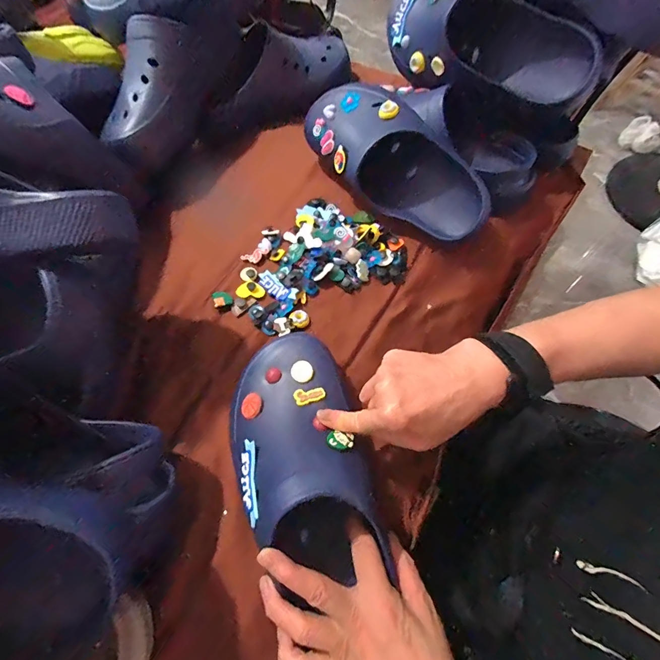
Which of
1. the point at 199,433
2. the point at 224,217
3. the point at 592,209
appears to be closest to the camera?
the point at 199,433

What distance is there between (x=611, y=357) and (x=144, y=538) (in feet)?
1.421

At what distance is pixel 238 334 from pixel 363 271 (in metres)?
0.172

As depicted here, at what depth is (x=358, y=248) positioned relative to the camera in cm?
46.6

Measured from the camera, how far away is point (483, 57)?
1.491 feet

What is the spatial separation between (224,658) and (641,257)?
1358 millimetres

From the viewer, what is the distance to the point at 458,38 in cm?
45.1

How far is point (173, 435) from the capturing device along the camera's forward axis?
37.8 centimetres

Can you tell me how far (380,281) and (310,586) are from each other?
1.067 feet

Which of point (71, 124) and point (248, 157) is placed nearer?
point (71, 124)

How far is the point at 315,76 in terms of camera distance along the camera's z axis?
1.897 feet

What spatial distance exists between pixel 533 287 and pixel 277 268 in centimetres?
86.0

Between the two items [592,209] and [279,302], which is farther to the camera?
[592,209]

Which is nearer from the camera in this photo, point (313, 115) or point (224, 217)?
point (313, 115)

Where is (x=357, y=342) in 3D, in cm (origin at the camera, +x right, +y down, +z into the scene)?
(3.3, 1.5, 42.8)

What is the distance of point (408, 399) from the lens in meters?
0.271

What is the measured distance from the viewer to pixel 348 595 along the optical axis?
26.7 centimetres

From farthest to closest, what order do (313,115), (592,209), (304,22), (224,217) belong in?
(592,209)
(304,22)
(224,217)
(313,115)

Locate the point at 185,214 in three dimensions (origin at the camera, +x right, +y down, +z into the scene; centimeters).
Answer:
(-20.9, -16.7, 52.8)

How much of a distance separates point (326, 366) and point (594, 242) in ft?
4.084

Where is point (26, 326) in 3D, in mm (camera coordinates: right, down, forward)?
(-277, -3, 334)

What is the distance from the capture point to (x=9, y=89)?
1.163 ft

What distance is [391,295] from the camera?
45.3 cm
